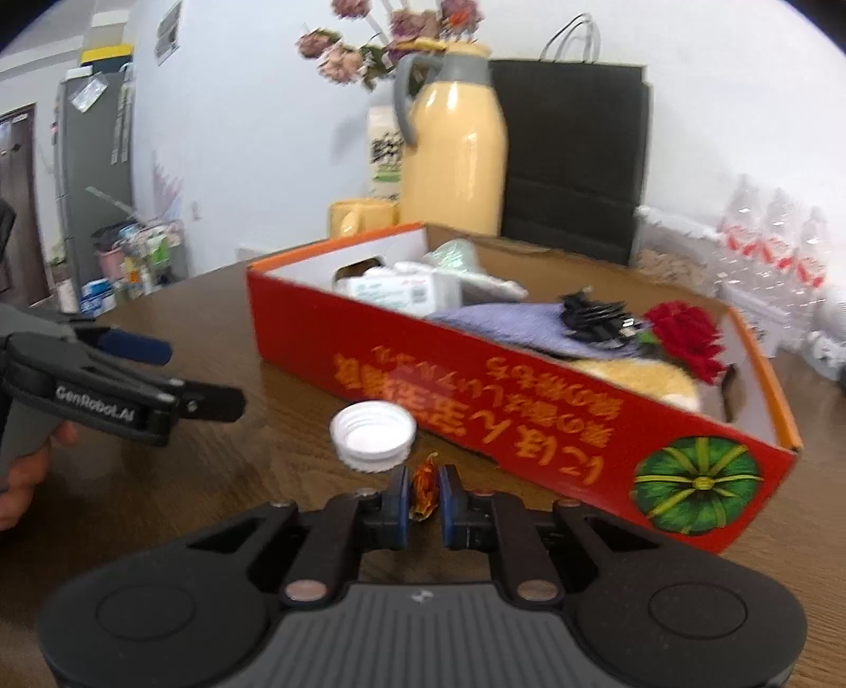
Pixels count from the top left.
Query: To shove the red flower at pixel (688, 335) toward the middle of the image, which side of it do you press on, right or left?
Result: Right
Query: To correct an aim that landed on the white bottle cap at pixel (371, 433) when the red flower at pixel (688, 335) was the target, which way in the image should it move, left or right?
Result: Right
